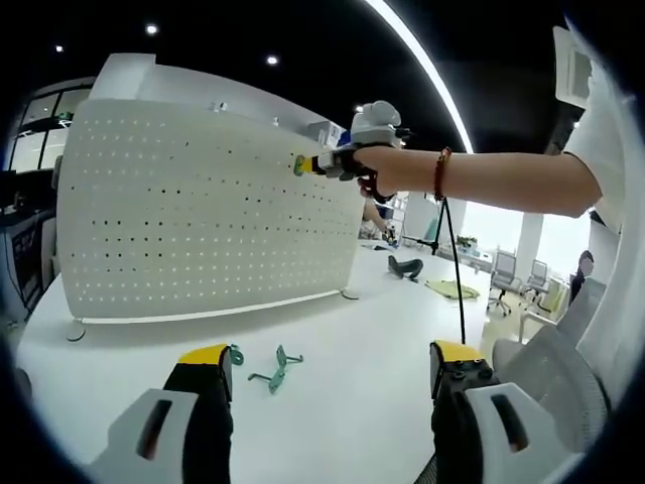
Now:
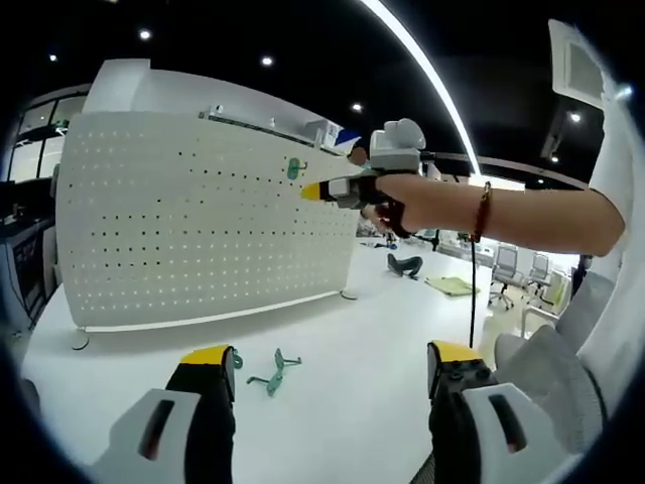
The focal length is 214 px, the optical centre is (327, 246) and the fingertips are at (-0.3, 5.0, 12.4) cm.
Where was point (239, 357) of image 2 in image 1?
[240, 353]
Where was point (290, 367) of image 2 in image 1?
[292, 365]
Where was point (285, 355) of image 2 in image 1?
[287, 352]
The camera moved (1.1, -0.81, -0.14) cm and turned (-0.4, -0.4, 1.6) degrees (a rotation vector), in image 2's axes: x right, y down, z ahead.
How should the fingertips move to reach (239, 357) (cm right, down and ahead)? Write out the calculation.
Same point in image 1: (240, 353)
Lens distortion: too large to triangulate
Depth ~ 26.6 cm
Right of the camera ~ -13.0 cm
Down from the camera ~ 16.4 cm
Offset = (right, down, depth) - fingertips = (-13.0, 16.4, 26.6) - (-0.3, 5.0, 12.4) = (-12.7, 11.4, 14.2) cm
Is that point where the fingertips would close? no
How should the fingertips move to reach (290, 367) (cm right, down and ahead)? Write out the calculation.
Same point in image 1: (292, 365)
Lens distortion: too large to triangulate
Depth ~ 29.5 cm
Right of the camera ~ -5.7 cm
Down from the camera ~ 19.0 cm
Offset = (right, down, depth) - fingertips = (-5.7, 19.0, 29.5) - (-0.3, 5.0, 12.4) = (-5.4, 14.0, 17.1) cm
Is that point where the fingertips would close? no
